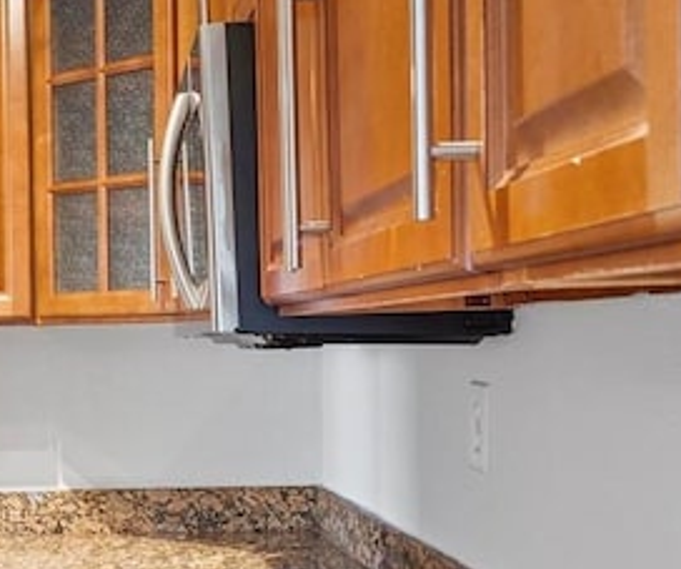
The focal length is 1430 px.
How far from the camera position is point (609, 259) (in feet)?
2.09

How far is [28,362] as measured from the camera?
338 centimetres

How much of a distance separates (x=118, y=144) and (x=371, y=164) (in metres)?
1.93

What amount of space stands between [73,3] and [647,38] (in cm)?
263

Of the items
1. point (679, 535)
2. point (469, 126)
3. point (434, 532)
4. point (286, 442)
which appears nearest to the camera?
point (469, 126)

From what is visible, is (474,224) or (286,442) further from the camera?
(286,442)

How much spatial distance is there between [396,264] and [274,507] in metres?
2.40

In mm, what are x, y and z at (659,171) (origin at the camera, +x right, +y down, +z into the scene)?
(120, -42, 536)

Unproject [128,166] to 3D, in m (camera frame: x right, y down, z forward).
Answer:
(-0.44, -0.24, 2.97)

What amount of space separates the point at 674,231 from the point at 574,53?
0.14m

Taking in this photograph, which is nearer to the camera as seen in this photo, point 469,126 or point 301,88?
point 469,126

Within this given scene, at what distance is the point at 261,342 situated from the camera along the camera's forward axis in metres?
2.25

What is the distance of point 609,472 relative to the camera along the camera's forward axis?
4.74 ft

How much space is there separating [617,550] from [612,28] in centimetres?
91

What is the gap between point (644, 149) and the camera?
553 millimetres

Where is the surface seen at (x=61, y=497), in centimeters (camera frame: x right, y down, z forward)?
(-65, 50, 333)

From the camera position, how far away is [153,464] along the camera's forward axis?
11.1 feet

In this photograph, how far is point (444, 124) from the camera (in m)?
0.86

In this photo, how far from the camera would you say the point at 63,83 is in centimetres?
306

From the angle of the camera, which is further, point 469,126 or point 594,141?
point 469,126

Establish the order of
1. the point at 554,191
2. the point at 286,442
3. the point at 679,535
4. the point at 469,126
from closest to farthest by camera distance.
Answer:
the point at 554,191 → the point at 469,126 → the point at 679,535 → the point at 286,442

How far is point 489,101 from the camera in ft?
2.55

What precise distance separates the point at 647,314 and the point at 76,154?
192 centimetres
